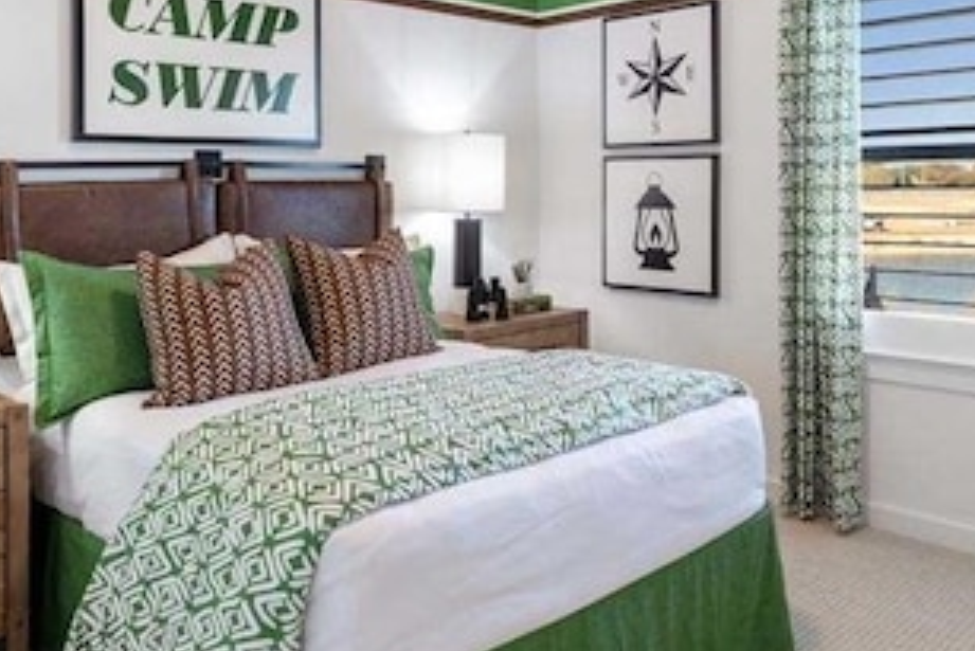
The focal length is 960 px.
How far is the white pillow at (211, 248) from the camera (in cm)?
329.5
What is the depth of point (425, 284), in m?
3.641
